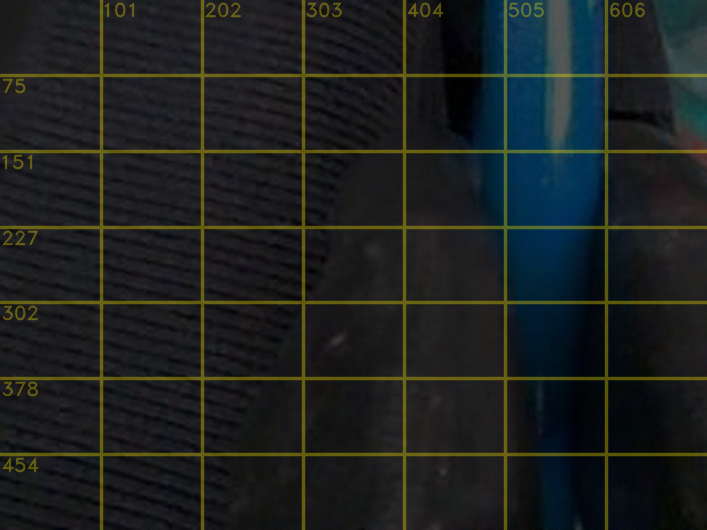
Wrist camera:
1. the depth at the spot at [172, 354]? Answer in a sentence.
From where the picture was taken, the spot at [172, 354] is about 0.097 metres away.
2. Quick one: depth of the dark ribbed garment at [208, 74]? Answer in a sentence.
The dark ribbed garment at [208, 74] appears at a camera distance of 0.106 metres.
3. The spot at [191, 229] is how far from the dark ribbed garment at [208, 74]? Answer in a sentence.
The straight-line distance between the dark ribbed garment at [208, 74] and the spot at [191, 229] is 0.016 metres.
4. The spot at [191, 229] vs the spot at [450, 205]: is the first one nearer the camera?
No.
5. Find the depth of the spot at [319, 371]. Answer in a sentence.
In camera coordinates, the spot at [319, 371] has a depth of 0.065 metres.
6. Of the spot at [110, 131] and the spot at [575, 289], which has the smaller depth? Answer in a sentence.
Between the spot at [110, 131] and the spot at [575, 289], the one more in the foreground is the spot at [575, 289].
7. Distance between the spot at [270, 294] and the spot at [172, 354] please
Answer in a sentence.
Going straight from the spot at [270, 294] to the spot at [172, 354] covers 0.010 metres.
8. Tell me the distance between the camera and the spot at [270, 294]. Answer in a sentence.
The depth of the spot at [270, 294] is 0.100 metres.
